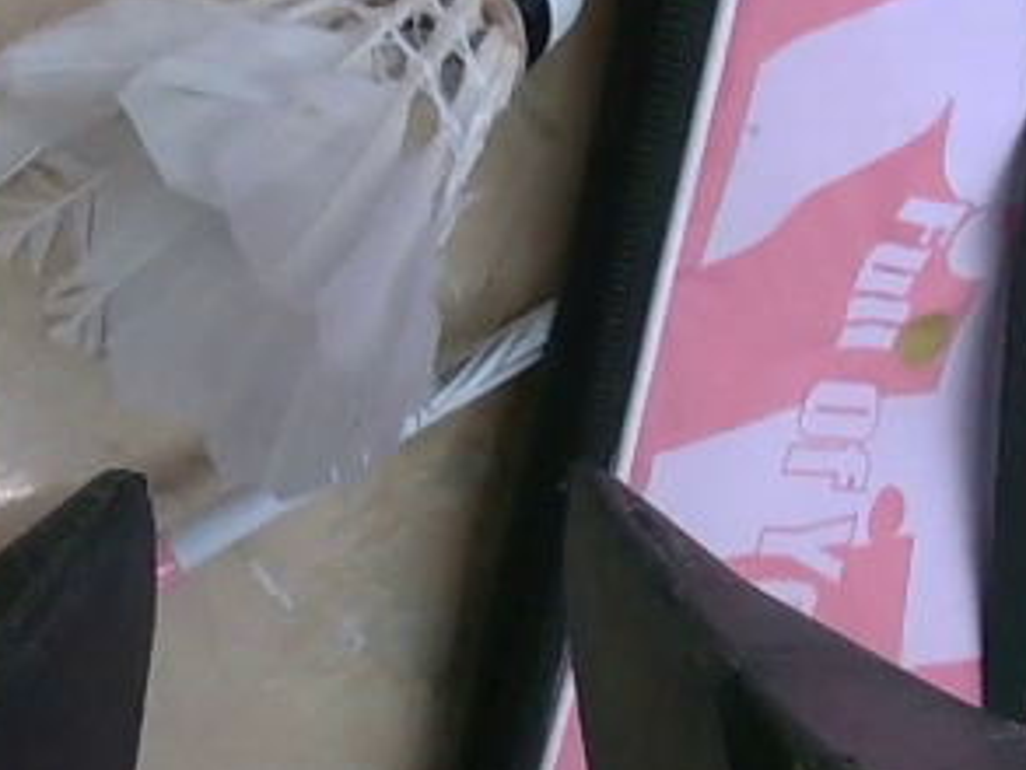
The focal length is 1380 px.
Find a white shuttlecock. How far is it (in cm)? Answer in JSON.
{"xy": [229, 176], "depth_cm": 14.0}
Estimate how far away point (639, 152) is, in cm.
18.8
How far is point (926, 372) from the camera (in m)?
0.248
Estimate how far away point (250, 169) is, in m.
0.141
